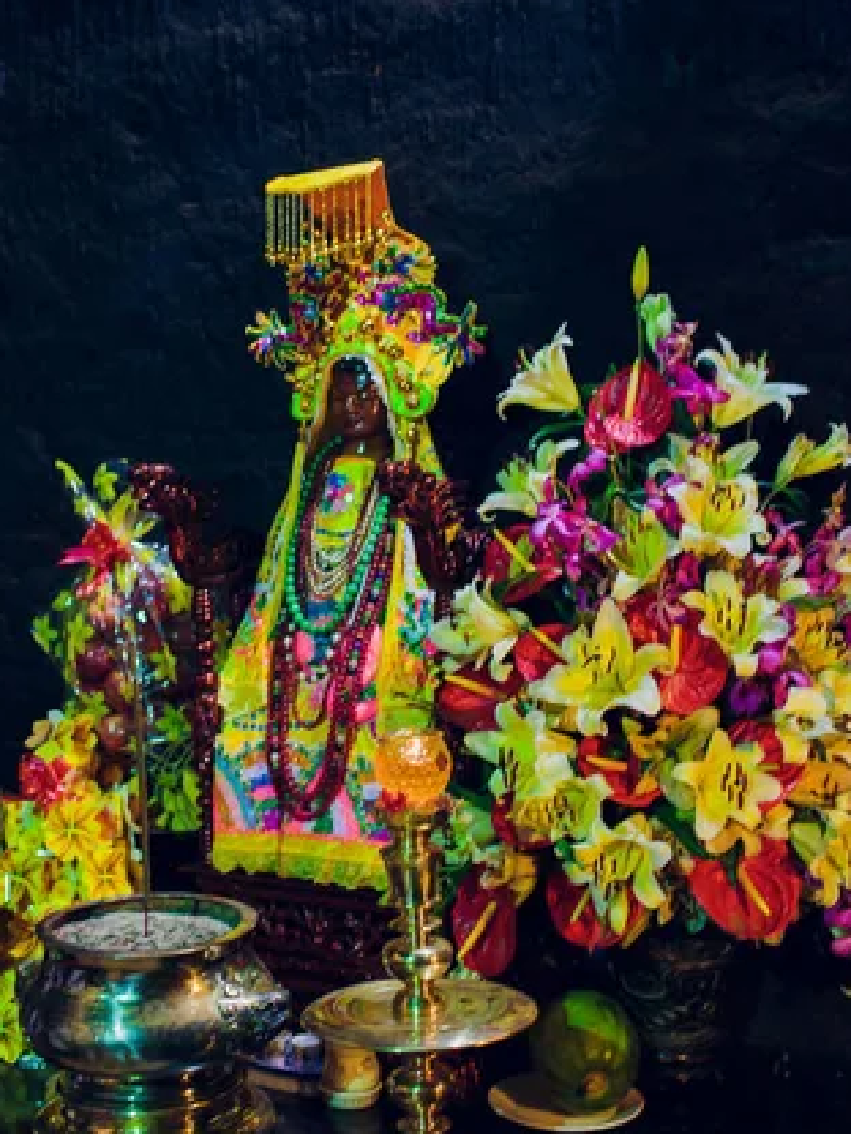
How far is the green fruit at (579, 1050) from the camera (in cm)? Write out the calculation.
Edge pixels: (585, 989), (585, 1111)
Real span ≈ 14.3 cm
Span in the image = 1111 - 989 = 122 px
Focal length ≈ 1550 px
Depth = focal length × real span / span in the image = 1550 × 14.3 / 122 = 181.7 cm
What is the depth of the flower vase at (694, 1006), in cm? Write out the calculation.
Edge pixels: (679, 927), (679, 1085)
Real span ≈ 19.0 cm
Span in the image = 1085 - 927 = 158 px
Depth = focal length × real span / span in the image = 1550 × 19.0 / 158 = 186.4 cm
